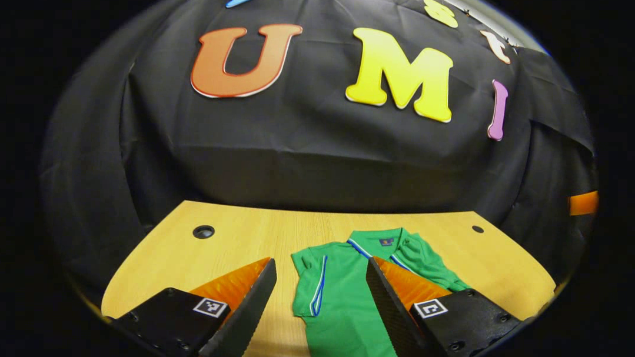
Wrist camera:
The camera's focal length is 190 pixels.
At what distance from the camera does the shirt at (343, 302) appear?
221 mm
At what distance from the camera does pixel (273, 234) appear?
388 mm
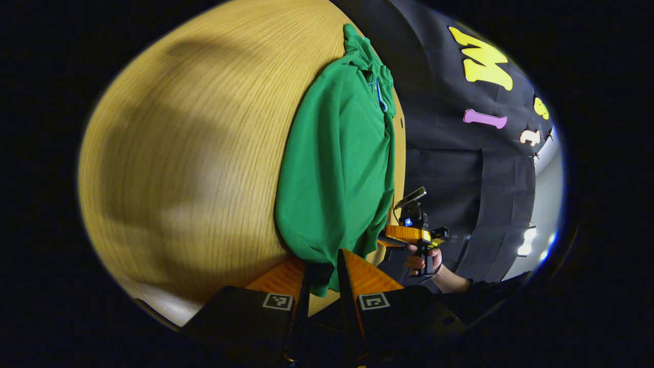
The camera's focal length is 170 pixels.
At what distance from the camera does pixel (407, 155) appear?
1034 mm
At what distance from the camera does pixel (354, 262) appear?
109 mm
